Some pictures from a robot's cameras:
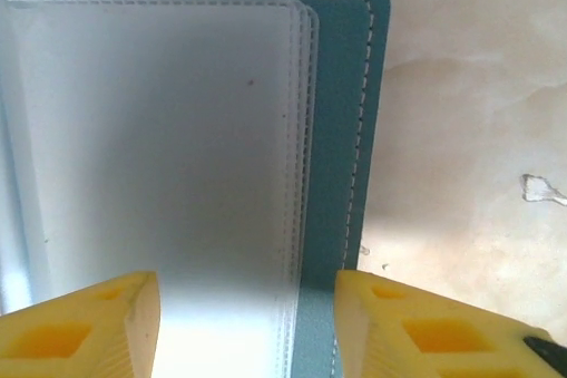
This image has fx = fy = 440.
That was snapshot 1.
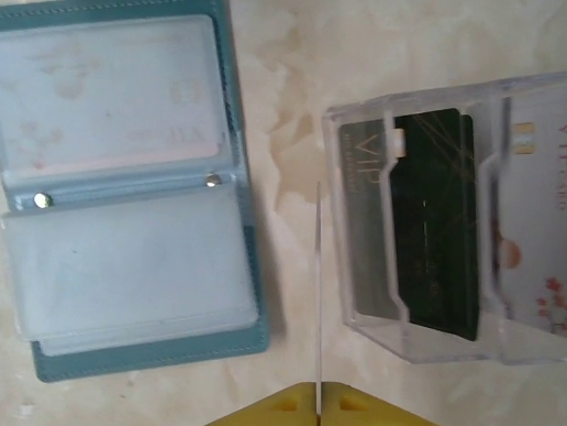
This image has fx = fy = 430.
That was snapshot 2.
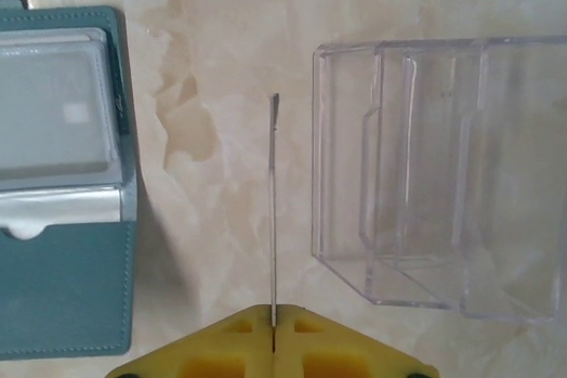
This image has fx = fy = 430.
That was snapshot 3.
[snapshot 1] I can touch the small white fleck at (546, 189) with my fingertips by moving three inches to the right, zero inches up and one inch forward.
